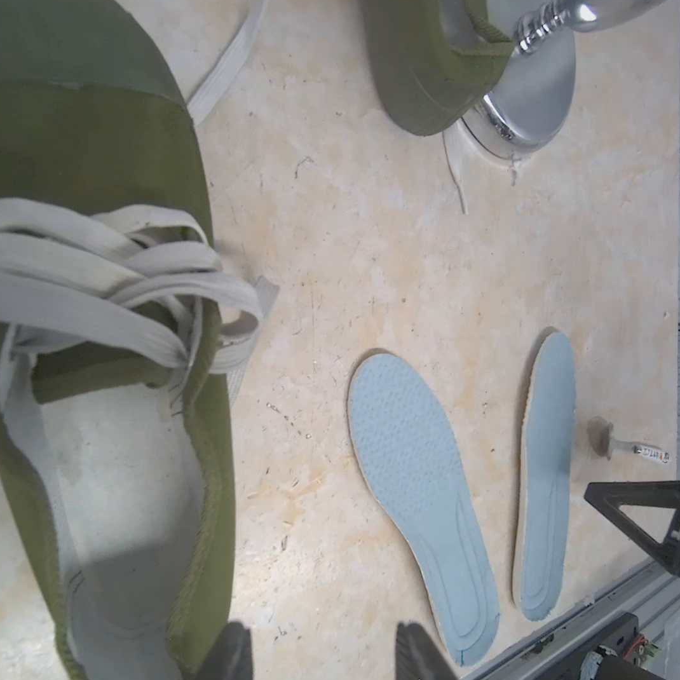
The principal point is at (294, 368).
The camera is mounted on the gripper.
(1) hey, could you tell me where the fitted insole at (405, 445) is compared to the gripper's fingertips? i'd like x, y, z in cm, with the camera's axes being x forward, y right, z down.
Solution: (20.2, 6.6, -1.7)
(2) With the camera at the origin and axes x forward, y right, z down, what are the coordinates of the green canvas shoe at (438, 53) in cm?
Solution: (23.9, 7.2, -17.9)
